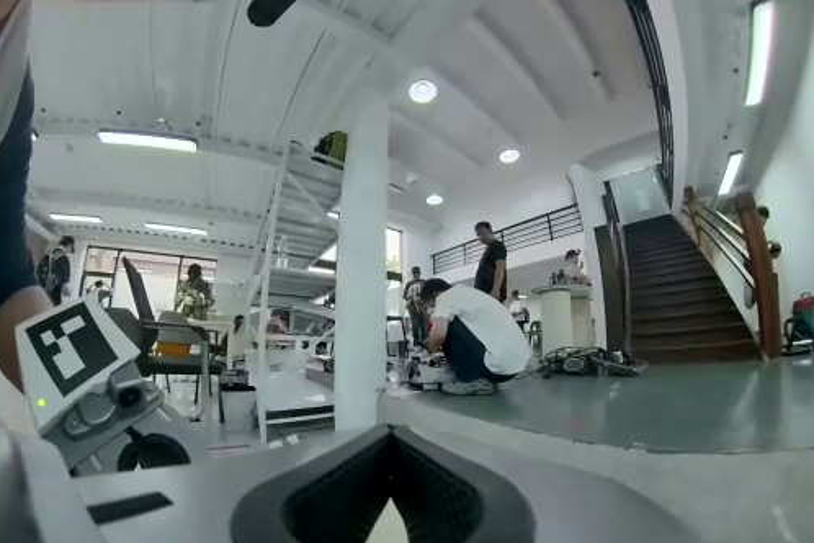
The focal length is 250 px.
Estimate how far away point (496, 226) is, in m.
7.35
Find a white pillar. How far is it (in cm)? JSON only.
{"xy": [360, 272], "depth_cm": 147.3}
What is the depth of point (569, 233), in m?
5.58
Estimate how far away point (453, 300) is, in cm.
131.2
